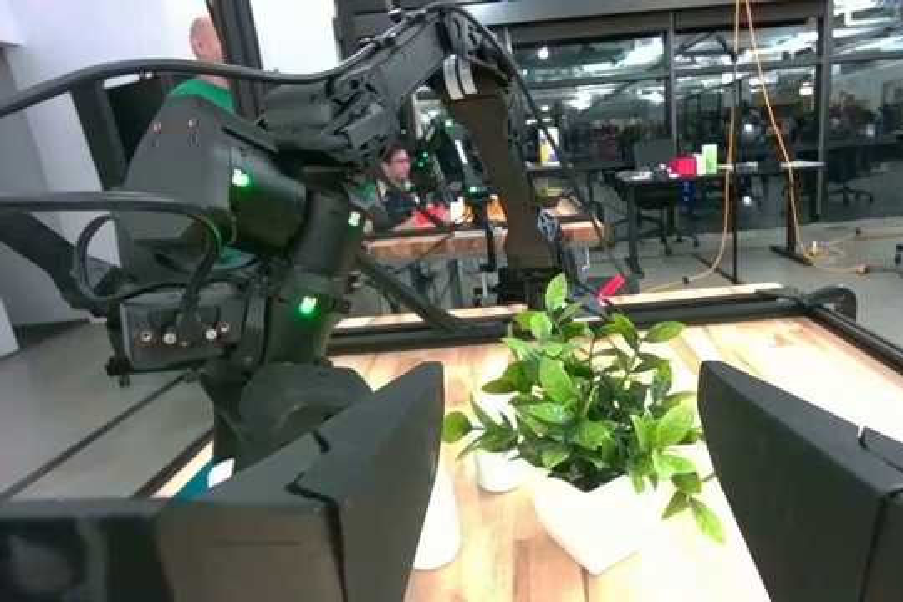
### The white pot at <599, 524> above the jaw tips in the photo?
no

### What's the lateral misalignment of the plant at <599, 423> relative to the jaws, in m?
right by 0.027

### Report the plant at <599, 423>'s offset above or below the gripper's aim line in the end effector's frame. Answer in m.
down by 0.115

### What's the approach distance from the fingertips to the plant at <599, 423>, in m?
0.165

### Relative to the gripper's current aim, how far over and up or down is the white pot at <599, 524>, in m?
right by 0.029, then down by 0.178

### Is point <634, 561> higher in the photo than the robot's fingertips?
no

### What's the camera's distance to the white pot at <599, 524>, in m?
0.319

